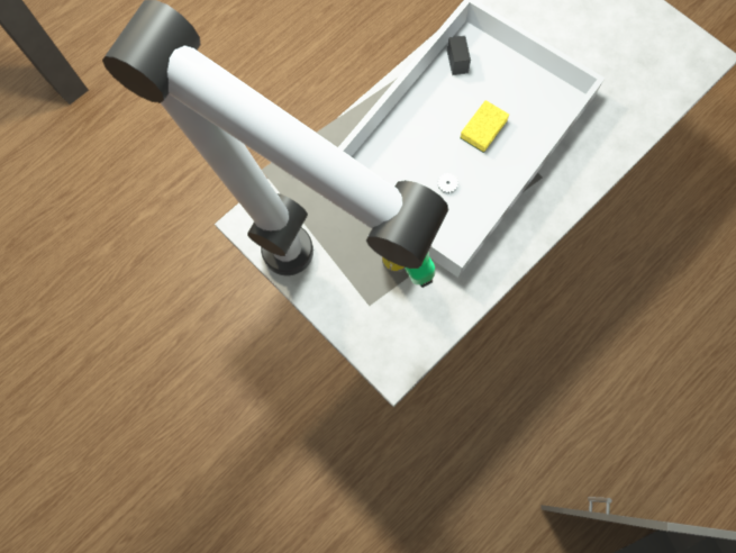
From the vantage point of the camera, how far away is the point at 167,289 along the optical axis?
87.17 inches

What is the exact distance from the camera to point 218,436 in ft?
6.773

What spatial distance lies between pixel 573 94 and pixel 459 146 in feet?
1.070

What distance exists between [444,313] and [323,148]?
0.664 m

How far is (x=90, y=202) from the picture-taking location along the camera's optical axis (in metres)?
2.315

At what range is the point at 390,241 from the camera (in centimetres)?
93.8

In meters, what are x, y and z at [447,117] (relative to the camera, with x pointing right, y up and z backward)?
(0.199, 0.396, -1.640)

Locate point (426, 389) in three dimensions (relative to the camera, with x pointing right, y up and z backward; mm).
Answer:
(188, -363, -2099)

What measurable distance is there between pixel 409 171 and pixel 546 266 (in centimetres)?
83.0

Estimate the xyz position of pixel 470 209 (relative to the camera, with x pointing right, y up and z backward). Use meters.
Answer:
(0.244, 0.159, -1.564)

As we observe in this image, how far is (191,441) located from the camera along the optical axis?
206.2 centimetres

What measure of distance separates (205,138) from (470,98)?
0.835 meters

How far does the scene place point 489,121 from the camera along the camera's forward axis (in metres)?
1.597

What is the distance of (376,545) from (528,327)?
33.04 inches

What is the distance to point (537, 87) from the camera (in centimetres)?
166.2

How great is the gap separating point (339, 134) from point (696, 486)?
1.512 metres

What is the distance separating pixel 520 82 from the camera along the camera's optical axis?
166.6 cm

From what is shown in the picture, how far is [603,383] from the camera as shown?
2.095 meters
